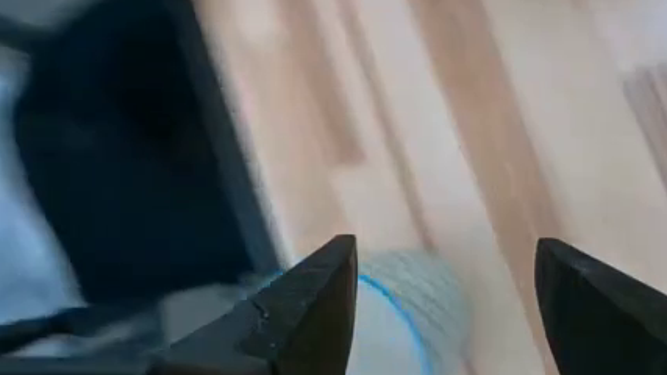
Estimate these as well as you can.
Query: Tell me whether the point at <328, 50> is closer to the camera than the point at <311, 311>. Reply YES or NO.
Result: NO
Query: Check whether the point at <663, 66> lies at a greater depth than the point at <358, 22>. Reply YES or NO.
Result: NO
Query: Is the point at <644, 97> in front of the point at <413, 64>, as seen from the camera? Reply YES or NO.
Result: YES
